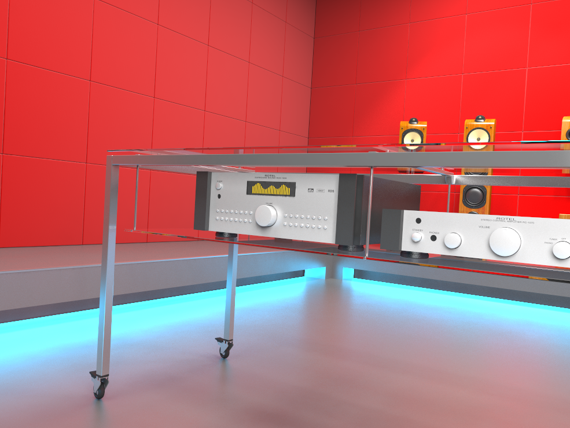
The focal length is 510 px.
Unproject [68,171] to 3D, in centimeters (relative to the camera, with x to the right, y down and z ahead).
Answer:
(-128, -25, 305)

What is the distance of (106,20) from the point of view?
10.5 ft

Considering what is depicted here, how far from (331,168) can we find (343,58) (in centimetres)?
371

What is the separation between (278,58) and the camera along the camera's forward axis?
15.4 feet

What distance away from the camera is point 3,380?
5.01 ft

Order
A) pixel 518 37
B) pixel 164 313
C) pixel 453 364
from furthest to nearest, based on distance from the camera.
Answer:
pixel 518 37
pixel 164 313
pixel 453 364

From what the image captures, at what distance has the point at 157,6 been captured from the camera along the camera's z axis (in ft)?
11.6

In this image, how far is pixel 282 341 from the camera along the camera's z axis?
212cm

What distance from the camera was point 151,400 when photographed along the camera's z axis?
4.71ft

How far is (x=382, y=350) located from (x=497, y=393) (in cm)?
52

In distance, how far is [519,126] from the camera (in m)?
4.06

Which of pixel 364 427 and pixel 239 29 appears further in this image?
pixel 239 29

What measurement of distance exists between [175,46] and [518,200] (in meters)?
2.88

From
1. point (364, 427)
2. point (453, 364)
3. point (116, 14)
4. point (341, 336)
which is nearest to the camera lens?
point (364, 427)

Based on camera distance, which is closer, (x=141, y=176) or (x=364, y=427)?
(x=364, y=427)

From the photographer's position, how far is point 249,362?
1.83 metres

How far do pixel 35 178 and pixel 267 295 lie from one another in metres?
1.50

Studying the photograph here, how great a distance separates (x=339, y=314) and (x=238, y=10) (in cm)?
273

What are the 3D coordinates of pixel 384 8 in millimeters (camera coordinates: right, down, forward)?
(917, -1893, 4738)

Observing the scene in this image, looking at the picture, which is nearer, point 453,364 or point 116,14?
point 453,364

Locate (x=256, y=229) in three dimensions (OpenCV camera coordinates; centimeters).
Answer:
(-7, 3, 116)

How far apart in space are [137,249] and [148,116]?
975mm

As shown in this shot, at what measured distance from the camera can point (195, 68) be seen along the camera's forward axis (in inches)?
152
